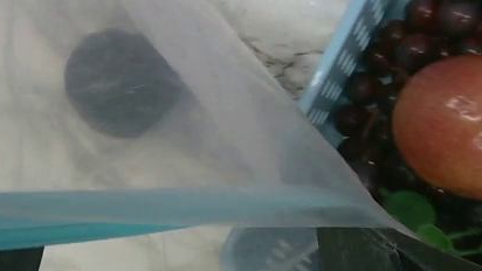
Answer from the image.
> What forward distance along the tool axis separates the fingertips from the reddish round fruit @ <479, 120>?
3.6 cm
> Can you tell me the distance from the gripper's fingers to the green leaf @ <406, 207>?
11.9 cm
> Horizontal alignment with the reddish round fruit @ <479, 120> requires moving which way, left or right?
Right
